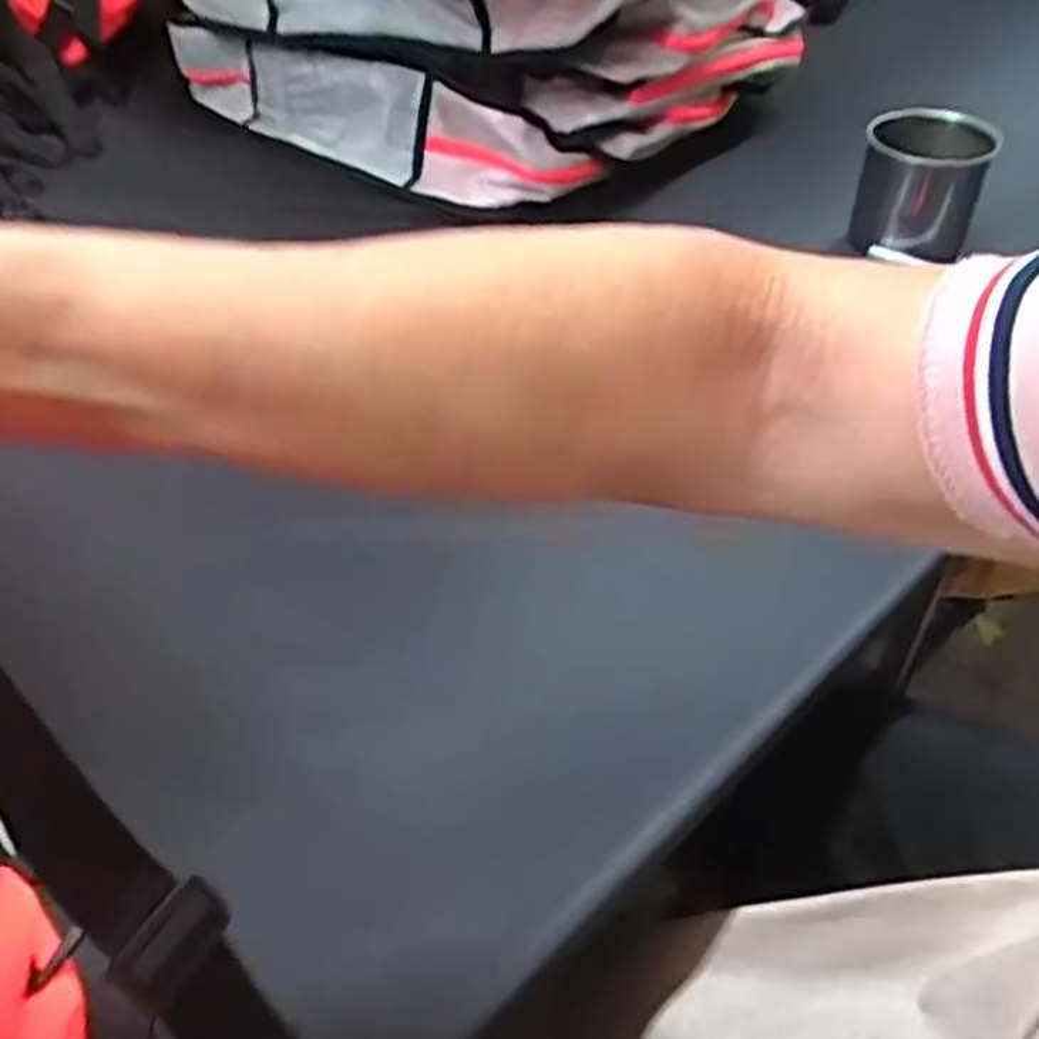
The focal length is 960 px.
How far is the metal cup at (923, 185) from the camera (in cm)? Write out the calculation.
Edge pixels: (936, 108), (908, 262)
Actual size ~ 13.4 cm
Size in the image = sqrt((936 - 908)**2 + (262 - 108)**2) = 157 px
Distance from the camera = focal length * actual size / size in the image = 960 * 13.4 / 157 = 81.9 cm
